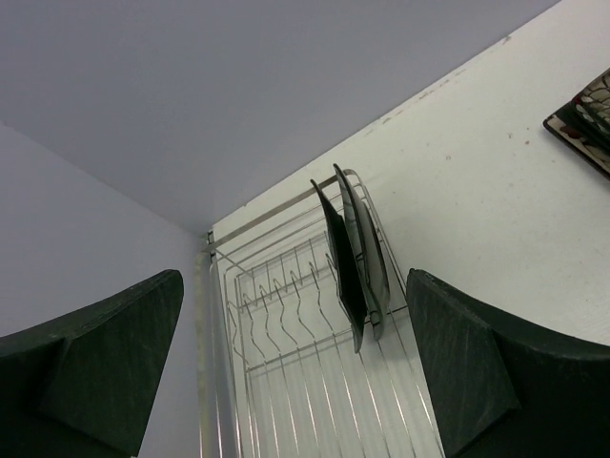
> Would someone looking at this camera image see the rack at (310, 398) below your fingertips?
Yes.
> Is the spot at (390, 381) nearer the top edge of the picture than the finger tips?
No.
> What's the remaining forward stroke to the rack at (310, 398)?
That'd be 7.0 centimeters.
